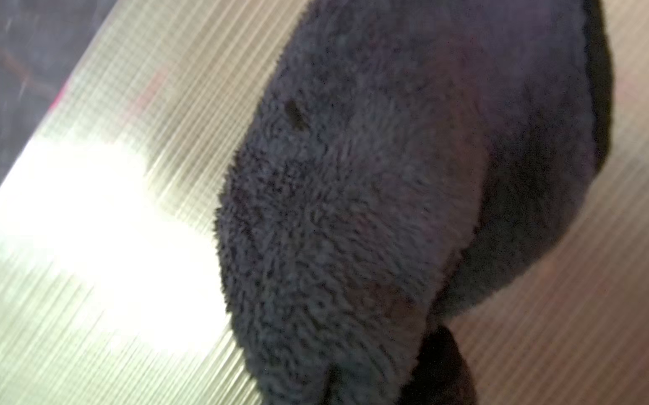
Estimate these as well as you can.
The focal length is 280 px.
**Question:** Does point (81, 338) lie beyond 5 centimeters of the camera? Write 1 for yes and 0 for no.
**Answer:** 1

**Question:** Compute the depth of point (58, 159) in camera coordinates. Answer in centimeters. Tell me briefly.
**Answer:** Judging by eye, point (58, 159) is 12.6 centimeters from the camera.

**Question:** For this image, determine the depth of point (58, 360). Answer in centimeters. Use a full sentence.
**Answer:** From the viewpoint of this photo, point (58, 360) is 12.1 centimeters away.

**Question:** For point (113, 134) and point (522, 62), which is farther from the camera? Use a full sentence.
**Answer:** Looking at point (113, 134) and point (522, 62), the one further back is point (113, 134).

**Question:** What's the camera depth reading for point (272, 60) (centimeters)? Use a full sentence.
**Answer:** In this image, the depth of point (272, 60) is roughly 11.0 centimeters.

